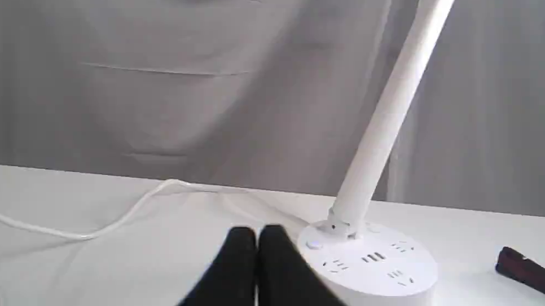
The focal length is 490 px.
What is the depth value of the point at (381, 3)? 1.37 metres
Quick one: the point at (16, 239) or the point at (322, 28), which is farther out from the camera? the point at (322, 28)
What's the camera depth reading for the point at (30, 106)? 1.45 metres
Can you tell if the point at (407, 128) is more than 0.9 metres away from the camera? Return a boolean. true
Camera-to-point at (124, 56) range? 1.42 metres
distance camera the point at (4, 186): 0.63 metres
